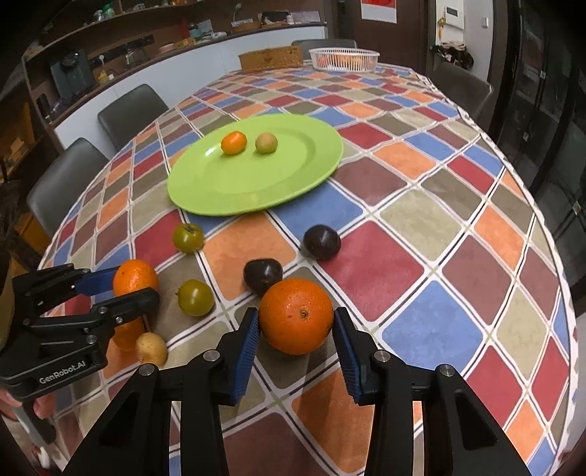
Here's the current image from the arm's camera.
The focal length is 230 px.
In the depth comparison of the small brown fruit at (151, 348) and point (200, 82), the closer one is the small brown fruit at (151, 348).
The range from the camera to point (203, 113) is 0.434 meters.
The z-distance from the camera to point (205, 315) is 0.159 meters.
As for point (175, 412) and point (386, 179), the farther away is point (386, 179).
The camera sees point (473, 154) at a depth of 0.252 meters.
Measured in 3D, the distance from point (473, 154) to the small brown fruit at (151, 348) is 0.460 meters.
The real-world distance between point (203, 113) and point (200, 82) is approximately 1.268 meters.
From where the picture was taken, point (443, 334) is about 0.130 meters away.
